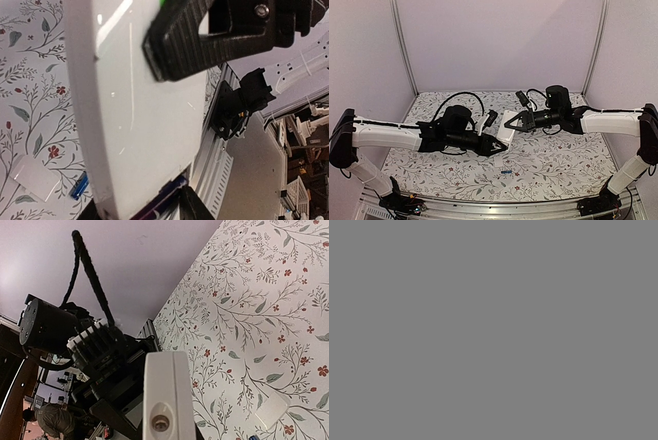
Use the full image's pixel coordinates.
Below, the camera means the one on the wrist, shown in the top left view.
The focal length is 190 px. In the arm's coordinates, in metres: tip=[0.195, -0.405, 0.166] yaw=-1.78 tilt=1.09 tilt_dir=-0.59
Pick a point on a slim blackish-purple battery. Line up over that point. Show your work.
Slim blackish-purple battery: at (156, 212)
Going straight down, the gripper lands at: (145, 196)
Error right in the picture ≈ -0.005 m, ignoring height (the point only appears right of the landing spot because of the viewpoint)
Error up in the picture ≈ -0.007 m
Picture right, in the arm's axes = (cos(yaw), sin(yaw)) = (cos(-1.78), sin(-1.78)) = (-0.208, -0.978)
Picture up, in the arm's axes = (-sin(yaw), cos(yaw)) = (0.978, -0.208)
Move = error right × picture right + error up × picture up = -0.005 × (-0.208, -0.978) + (-0.007) × (0.978, -0.208) = (-0.006, 0.006) m
New position = tip + move = (0.195, -0.405) + (-0.006, 0.006) = (0.189, -0.399) m
Length of the move = √((-0.006)² + 0.006²) = 0.008 m
Lined up already (within 0.02 m)? 0.008 < 0.02, so yes
